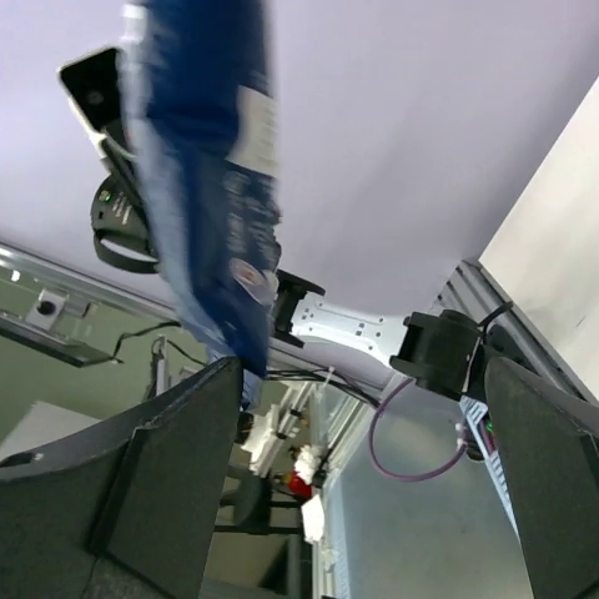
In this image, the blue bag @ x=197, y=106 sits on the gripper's left.
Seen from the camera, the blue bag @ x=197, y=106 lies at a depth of 5 in.
